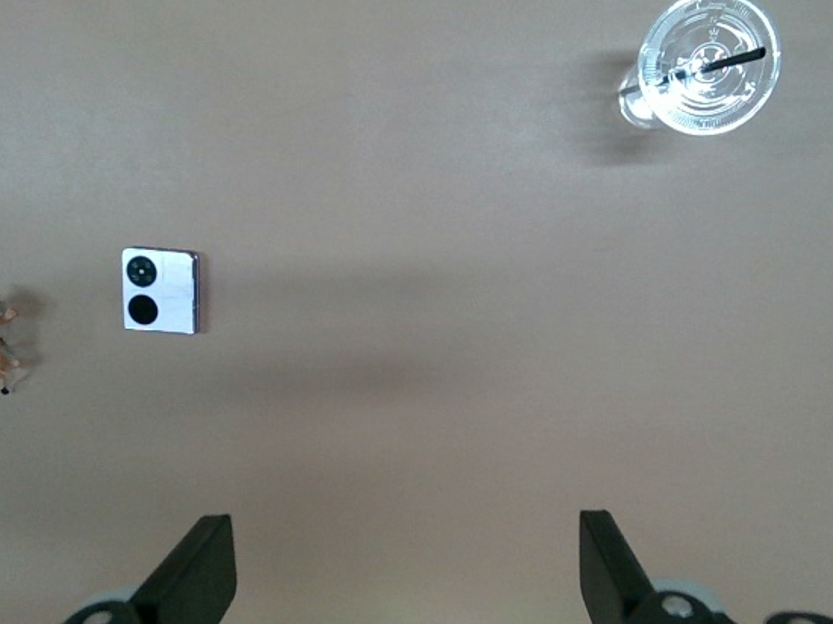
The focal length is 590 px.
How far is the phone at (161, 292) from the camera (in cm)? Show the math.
Physical size: about 8.4 cm
Endpoints: (161, 249), (161, 330)
Apparent size = 330 - 249 = 81 px
Depth = focal length * physical size / apparent size = 590 * 8.4 / 81 = 61.2 cm
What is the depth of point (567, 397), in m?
0.608
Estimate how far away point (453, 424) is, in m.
0.620
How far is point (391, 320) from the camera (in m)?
0.602
